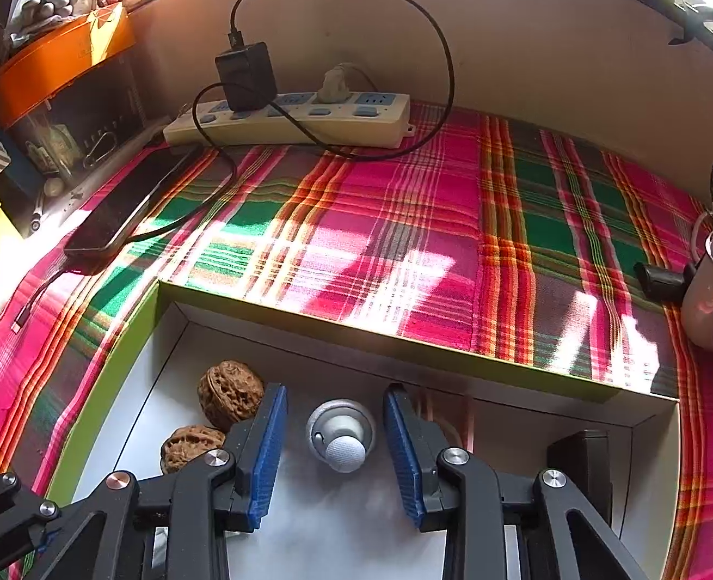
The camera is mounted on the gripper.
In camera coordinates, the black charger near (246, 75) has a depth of 0.255 m.
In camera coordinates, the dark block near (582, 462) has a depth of 0.087 m.
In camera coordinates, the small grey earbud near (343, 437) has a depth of 0.100 m.
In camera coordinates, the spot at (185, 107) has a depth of 0.400 m.
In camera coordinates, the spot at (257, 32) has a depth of 0.298 m.
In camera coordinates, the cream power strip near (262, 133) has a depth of 0.276 m.
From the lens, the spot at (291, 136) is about 0.272 m away.
